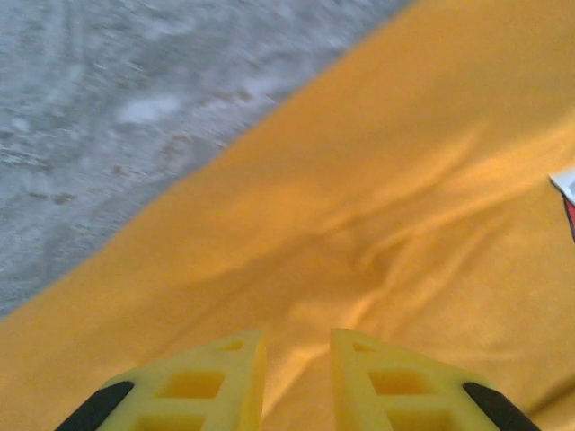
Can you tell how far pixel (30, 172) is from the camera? 7.1 in
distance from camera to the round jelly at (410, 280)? I can't answer that: there isn't a round jelly in the photo.
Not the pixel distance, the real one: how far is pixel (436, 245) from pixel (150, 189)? 5.3 in
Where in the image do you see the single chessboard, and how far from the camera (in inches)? I can't spot any single chessboard.
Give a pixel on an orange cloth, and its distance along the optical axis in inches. (386, 206), 6.0 in
